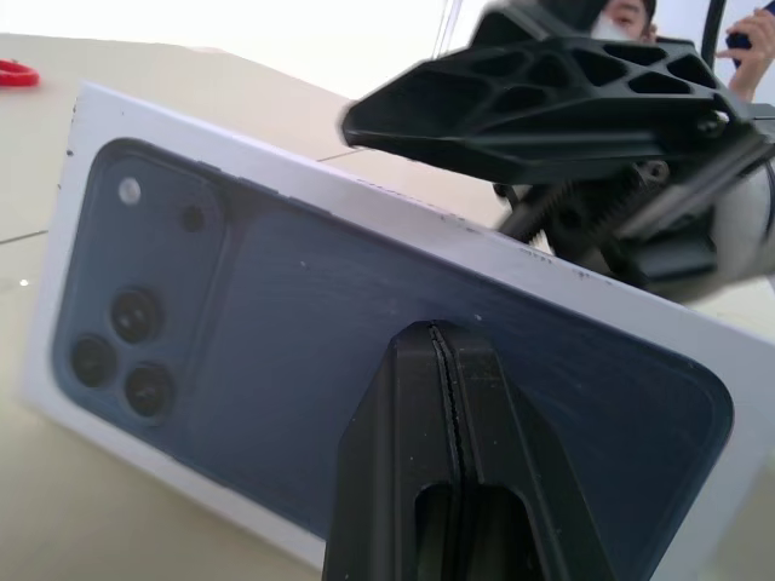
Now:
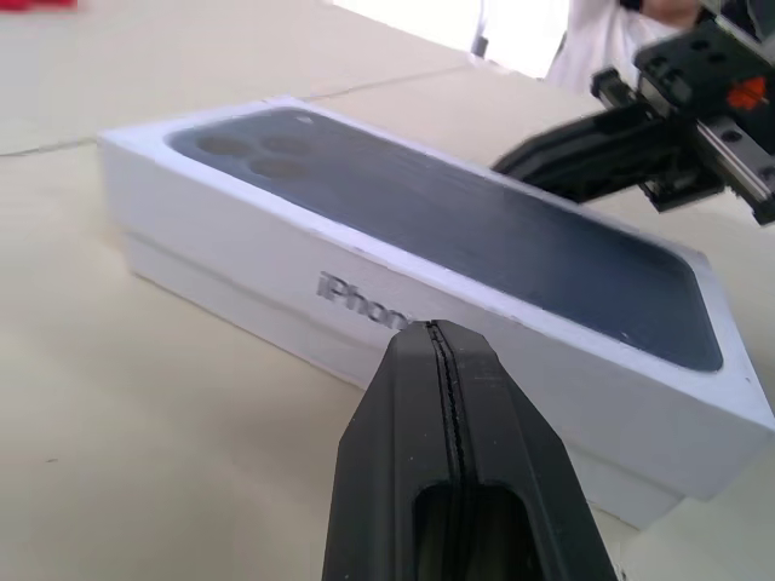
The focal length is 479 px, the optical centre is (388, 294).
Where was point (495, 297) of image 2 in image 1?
hidden
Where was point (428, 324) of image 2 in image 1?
on the gripper
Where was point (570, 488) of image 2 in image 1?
on the gripper
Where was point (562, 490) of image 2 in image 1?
on the gripper
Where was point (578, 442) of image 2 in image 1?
hidden
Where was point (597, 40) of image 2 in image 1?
hidden
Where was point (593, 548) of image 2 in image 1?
on the gripper
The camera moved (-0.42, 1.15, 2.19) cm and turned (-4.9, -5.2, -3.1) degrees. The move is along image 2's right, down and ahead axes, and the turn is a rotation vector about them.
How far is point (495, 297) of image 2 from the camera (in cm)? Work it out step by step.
Match in image 1: hidden, so can't triangulate
Estimated depth ≈ 10.6 cm
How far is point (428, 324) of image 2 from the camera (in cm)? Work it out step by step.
Match in image 1: it moves with the camera, so can't triangulate
Estimated depth ≈ 9.7 cm
